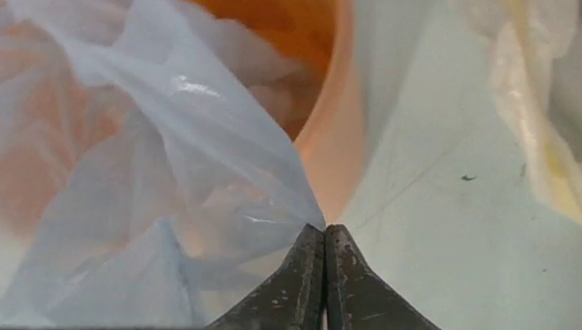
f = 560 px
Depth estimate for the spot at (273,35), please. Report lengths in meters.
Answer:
0.500 m
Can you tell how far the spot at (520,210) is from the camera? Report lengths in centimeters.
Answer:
45.7 cm
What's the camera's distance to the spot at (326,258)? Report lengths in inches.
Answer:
4.6 in
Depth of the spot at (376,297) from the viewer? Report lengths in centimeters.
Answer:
9.3 cm
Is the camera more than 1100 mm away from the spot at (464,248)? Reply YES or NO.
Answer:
NO
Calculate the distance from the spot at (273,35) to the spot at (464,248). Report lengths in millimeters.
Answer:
249 mm
